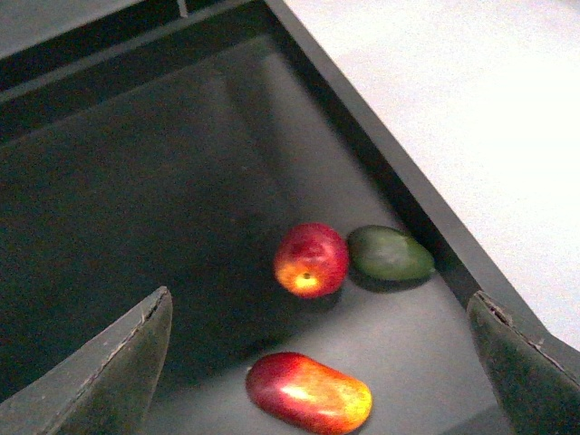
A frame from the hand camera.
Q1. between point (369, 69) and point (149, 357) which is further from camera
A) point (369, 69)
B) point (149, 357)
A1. A) point (369, 69)

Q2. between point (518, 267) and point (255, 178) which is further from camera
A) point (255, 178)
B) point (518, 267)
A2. A) point (255, 178)

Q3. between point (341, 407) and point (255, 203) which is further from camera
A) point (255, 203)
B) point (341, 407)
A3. A) point (255, 203)

